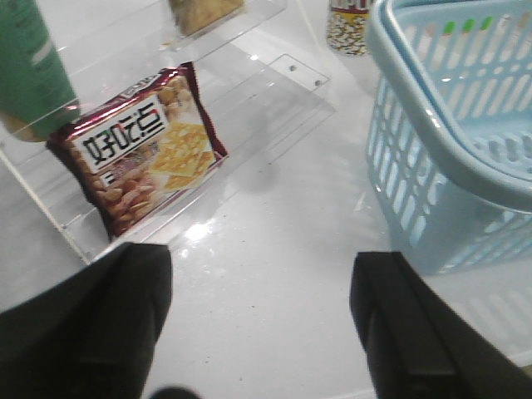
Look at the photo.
Which side of the maroon-edged cracker packet at pixel (x=146, y=147), right or left in the camera view, faces away from the green bottle at pixel (x=37, y=97)?
Answer: right
To tow the basket at pixel (x=450, y=153) toward the nearer side edge of the picture, do you pull it right?
Answer: yes
Panning which way, left or right, would be a mistake if you want the maroon-edged cracker packet at pixel (x=146, y=147) centred in the shot?
Answer: right
